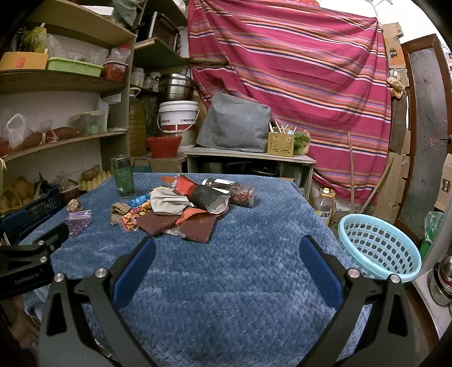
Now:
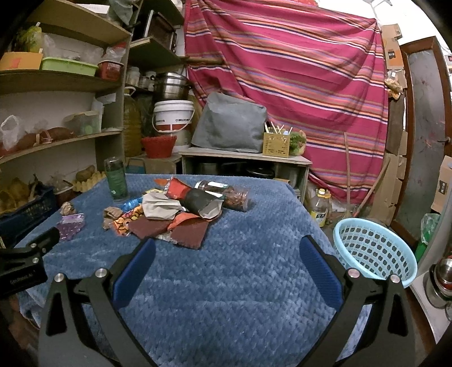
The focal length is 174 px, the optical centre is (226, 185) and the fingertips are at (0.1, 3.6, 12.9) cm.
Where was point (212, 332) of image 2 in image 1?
[221, 323]
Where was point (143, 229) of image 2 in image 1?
[151, 224]
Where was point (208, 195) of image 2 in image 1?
[215, 191]
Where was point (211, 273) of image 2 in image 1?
[219, 265]
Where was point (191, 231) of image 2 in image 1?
[199, 226]
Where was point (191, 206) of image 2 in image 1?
[199, 202]
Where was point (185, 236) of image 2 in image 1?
[193, 230]
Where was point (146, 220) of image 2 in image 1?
[154, 215]
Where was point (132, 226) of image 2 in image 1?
[140, 221]
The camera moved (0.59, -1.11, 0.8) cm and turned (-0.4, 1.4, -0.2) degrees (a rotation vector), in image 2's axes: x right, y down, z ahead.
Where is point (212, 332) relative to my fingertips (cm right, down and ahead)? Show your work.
Match in image 1: (221, 323)
Lens distortion: too large to triangulate
Depth by eye ≈ 13.7 cm
Right of the camera ≈ -1.6 cm
Down from the camera ≈ 15.9 cm
Offset = (right, down, depth) - fingertips = (-1.6, 15.9, 13.7) - (0.1, 3.6, 12.9) = (-1.7, 12.3, 0.8) cm
If I closed now, would that point be between the fingertips? no
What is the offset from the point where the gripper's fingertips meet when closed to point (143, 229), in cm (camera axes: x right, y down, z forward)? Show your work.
Match in image 1: (151, 224)
Lens distortion: too large to triangulate
Depth by eye ≈ 29.8 cm
Right of the camera ≈ -15.9 cm
Down from the camera ≈ 8.3 cm
Offset = (right, down, depth) - fingertips = (-15.9, 8.3, 29.8) - (0.1, 3.6, 12.9) = (-16.0, 4.7, 16.9) cm
If I closed now, would that point be between the fingertips? no
